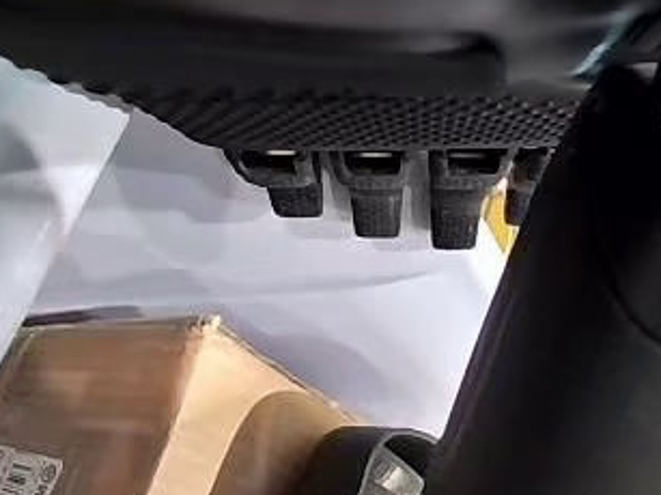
From the viewpoint of this photo, pixel 547,250 is six centimetres away.
Pixel 373,310 and pixel 261,388 are five centimetres apart.
The estimated depth of pixel 373,310 from the camera is twenty-three centimetres.
From the look of it, pixel 218,407 is twenty centimetres from the camera.
In this image, the depth of pixel 237,343 is roughly twenty-one centimetres.
The photo places pixel 95,427 at a depth of nineteen centimetres.
From the viewpoint of this photo, pixel 237,369 is twenty-one centimetres away.
The depth at pixel 261,388 is twenty-one centimetres.
